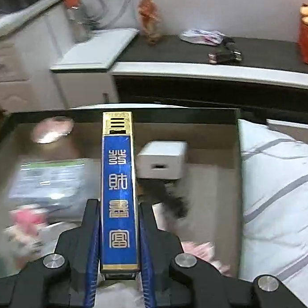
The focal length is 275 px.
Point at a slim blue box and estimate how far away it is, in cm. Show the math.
Location: (117, 192)
Edge pixels: (101, 194), (135, 193)
Size in pixels = √((135 - 101)² + (194 - 193)²) = 34 px
True size ≈ 1.4 cm
Depth = focal length × true size / size in pixels = 275 × 1.4 / 34 = 11.3 cm
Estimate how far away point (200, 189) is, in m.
0.254
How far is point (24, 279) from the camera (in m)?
0.067
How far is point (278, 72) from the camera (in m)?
0.861
